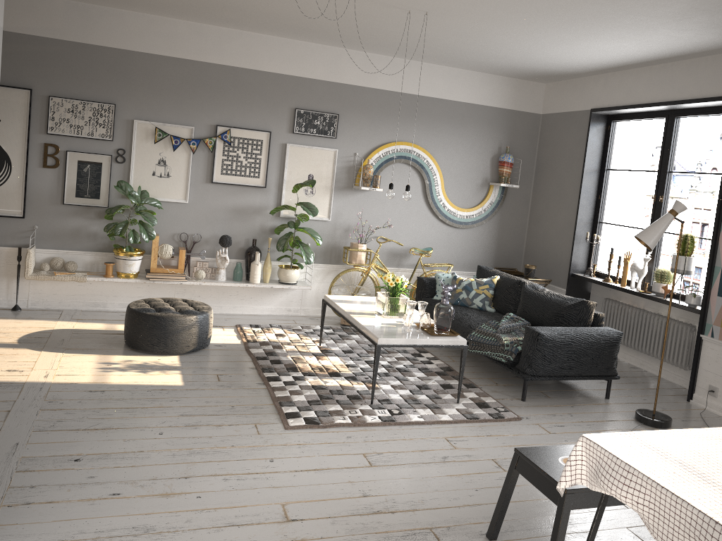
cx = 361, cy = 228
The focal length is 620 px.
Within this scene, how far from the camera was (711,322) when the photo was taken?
526cm

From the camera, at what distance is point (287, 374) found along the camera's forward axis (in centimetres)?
490

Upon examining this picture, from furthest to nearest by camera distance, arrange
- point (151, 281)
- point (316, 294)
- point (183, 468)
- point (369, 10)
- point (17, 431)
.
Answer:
point (316, 294)
point (151, 281)
point (369, 10)
point (17, 431)
point (183, 468)

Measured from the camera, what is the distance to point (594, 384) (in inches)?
219

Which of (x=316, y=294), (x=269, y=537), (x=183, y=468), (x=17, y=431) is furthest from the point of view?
(x=316, y=294)

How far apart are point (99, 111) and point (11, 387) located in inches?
117

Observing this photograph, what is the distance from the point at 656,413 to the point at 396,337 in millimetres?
2134

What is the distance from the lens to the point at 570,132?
720 centimetres

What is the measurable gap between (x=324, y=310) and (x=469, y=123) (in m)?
3.09

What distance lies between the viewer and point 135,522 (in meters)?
2.79

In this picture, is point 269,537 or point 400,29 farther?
point 400,29

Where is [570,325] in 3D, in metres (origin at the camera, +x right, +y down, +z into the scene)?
(1.78, 0.83, 5.32)

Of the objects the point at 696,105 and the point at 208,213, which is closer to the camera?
the point at 696,105

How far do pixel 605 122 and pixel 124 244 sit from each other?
5.31 meters

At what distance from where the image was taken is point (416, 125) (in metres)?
7.23

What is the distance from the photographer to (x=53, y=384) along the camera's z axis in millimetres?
4261

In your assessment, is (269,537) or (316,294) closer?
(269,537)

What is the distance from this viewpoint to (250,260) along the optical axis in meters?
6.61

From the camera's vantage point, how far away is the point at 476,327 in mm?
5706

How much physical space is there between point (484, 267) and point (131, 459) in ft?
14.4

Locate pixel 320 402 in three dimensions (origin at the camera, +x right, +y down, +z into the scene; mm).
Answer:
(-285, 1231, 4392)

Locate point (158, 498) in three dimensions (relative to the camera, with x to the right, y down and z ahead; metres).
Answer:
(-0.97, 1.30, 3.00)

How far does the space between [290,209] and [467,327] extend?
226cm
